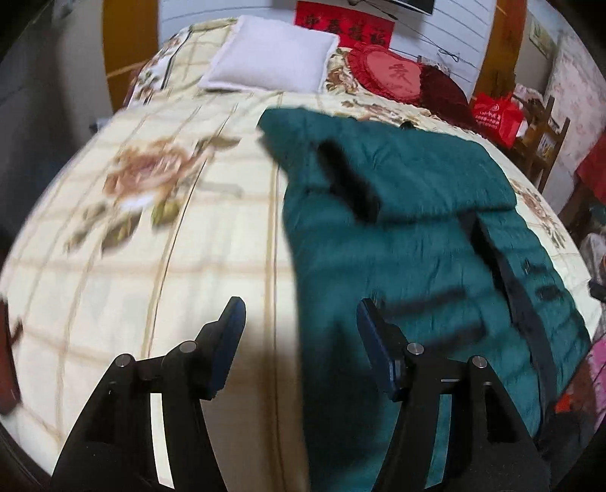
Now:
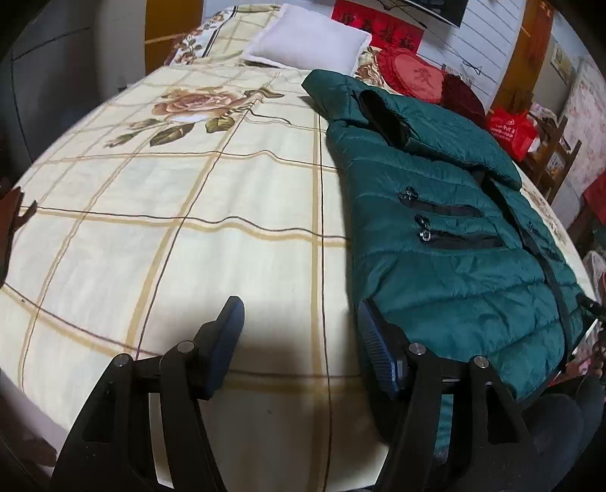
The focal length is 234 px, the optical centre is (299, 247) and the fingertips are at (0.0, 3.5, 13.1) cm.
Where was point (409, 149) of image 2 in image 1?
[381, 222]
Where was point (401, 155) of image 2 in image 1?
[370, 235]
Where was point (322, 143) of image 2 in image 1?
[278, 223]
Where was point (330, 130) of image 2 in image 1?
[286, 206]
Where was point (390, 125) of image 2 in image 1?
[356, 193]
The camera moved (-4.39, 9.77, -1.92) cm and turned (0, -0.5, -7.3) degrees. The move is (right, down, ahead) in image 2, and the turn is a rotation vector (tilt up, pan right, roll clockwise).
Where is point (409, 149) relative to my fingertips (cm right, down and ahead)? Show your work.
Match in image 1: (381, 222)
Lens distortion: too large to triangulate
Depth ≈ 22.6 cm
Right of the camera ≈ 12.3 cm
Down from the camera ≈ -11.1 cm
Offset = (right, down, depth) - fingertips = (12.3, -11.1, 22.6) - (0.0, 3.5, 13.1) = (12.3, -14.6, 9.5) cm
Between the fingers? no
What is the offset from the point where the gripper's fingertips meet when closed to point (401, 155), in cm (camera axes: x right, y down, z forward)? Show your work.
Match in image 1: (370, 235)
Lens distortion: too large to triangulate
Depth ≈ 22.6 cm
Right of the camera ≈ 11.2 cm
Down from the camera ≈ -10.2 cm
Offset = (right, down, depth) - fingertips = (11.2, -10.2, 22.6) - (0.0, 3.5, 13.1) = (11.2, -13.7, 9.5) cm
Between the fingers? no
